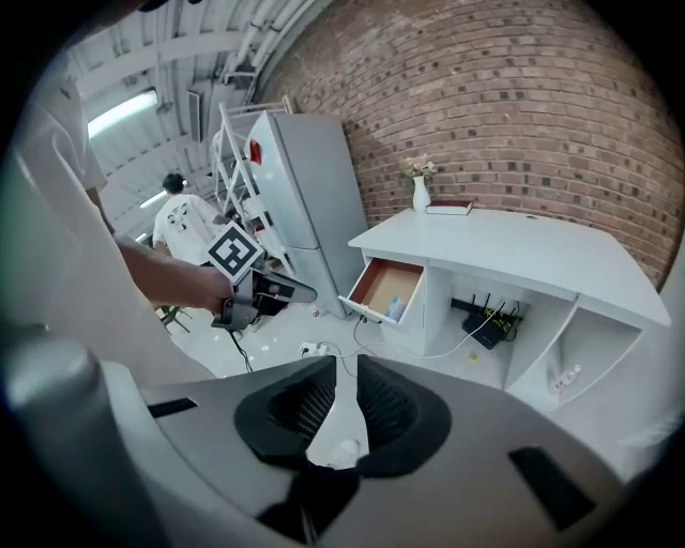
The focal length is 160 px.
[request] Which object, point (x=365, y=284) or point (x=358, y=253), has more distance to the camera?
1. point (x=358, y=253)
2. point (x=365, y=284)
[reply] 1
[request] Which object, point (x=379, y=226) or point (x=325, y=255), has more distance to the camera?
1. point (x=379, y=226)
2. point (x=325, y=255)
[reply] 2
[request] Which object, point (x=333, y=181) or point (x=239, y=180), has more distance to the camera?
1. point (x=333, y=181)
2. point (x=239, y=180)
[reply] 2
